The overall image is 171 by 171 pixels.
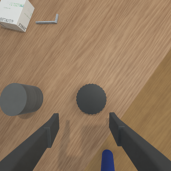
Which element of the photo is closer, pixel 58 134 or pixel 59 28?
pixel 58 134

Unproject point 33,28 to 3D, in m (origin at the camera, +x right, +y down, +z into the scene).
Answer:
(-0.133, -0.144, 0.243)

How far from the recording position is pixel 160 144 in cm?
72.9

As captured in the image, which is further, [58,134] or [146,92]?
[146,92]

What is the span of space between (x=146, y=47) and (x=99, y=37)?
9.3 centimetres

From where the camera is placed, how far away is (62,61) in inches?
8.39

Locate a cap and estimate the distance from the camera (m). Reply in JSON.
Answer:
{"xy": [91, 98], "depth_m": 0.170}

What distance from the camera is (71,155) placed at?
183 mm

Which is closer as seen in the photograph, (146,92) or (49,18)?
(49,18)

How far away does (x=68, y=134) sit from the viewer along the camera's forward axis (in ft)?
0.623

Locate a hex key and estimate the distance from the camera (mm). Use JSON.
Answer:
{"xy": [48, 22], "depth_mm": 228}

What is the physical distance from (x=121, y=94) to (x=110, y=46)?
9.9 cm

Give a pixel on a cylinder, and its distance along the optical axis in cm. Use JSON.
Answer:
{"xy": [20, 99], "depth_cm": 17.0}

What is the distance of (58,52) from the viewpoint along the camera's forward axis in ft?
0.717

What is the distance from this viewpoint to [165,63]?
2.591ft

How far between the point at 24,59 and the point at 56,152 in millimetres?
223

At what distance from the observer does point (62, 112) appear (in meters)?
0.198

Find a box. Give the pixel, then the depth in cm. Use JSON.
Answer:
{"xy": [16, 14], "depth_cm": 22.5}

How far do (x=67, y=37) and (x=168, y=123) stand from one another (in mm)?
942

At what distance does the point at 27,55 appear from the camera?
0.236m

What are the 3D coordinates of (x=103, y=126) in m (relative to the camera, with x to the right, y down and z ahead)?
(0.034, 0.075, 0.178)
